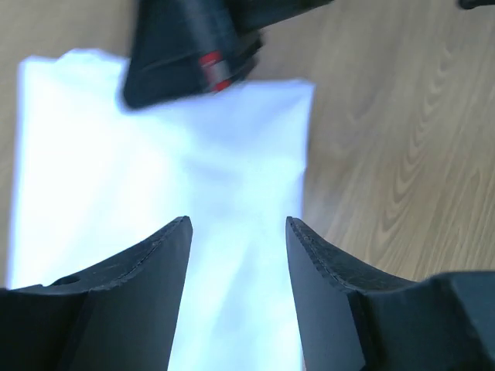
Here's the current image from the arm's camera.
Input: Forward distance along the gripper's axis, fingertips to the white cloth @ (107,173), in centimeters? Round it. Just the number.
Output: 7
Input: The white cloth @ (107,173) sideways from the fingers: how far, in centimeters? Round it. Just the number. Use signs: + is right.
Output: -10
